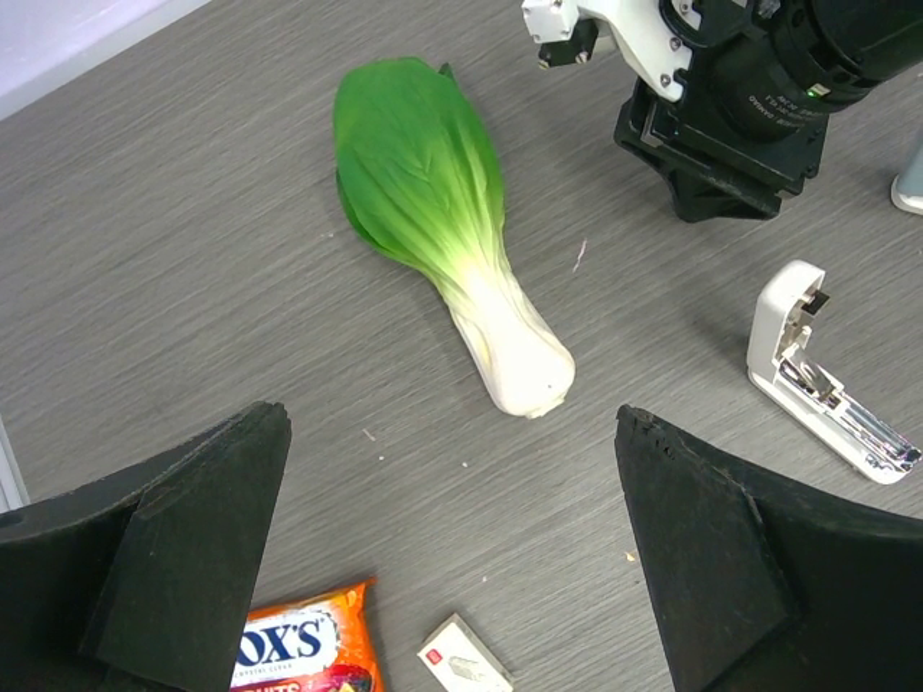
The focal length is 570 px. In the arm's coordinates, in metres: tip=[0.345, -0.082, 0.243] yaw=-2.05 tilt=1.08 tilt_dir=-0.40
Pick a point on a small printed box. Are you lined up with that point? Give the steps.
Small printed box: pixel (456, 656)
Going straight down, the gripper lands at: (499, 443)
Offset right in the image ≈ -0.025 m
Offset up in the image ≈ -0.127 m
Image right, in the arm's axes = (cos(yaw), sin(yaw)) = (cos(-2.05), sin(-2.05)) = (-0.461, -0.887)
Image up, in the arm's axes = (-sin(yaw), cos(yaw)) = (0.887, -0.461)
Move = offset right × image right + offset up × image up = -0.025 × (-0.461, -0.887) + (-0.127) × (0.887, -0.461) = (-0.101, 0.081) m
Target = tip + move = (0.345, -0.082) + (-0.101, 0.081) = (0.244, -0.001) m
Distance to move = √((-0.101)² + 0.081²) = 0.129 m
Lined up (within 0.02 m)? 0.129 ≥ 0.02, so no
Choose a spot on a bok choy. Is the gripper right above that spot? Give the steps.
Bok choy: pixel (418, 165)
Going straight down, the gripper lands at: (499, 443)
Offset right in the image ≈ -0.041 m
Offset up in the image ≈ 0.160 m
Image right, in the arm's axes = (cos(yaw), sin(yaw)) = (cos(-2.05), sin(-2.05)) = (-0.461, -0.887)
Image up, in the arm's axes = (-sin(yaw), cos(yaw)) = (0.887, -0.461)
Move = offset right × image right + offset up × image up = -0.041 × (-0.461, -0.887) + 0.160 × (0.887, -0.461) = (0.161, -0.037) m
Target = tip + move = (0.345, -0.082) + (0.161, -0.037) = (0.506, -0.119) m
Distance to move = √(0.161² + (-0.037)²) = 0.165 m
Lined up (within 0.02 m)? 0.165 ≥ 0.02, so no
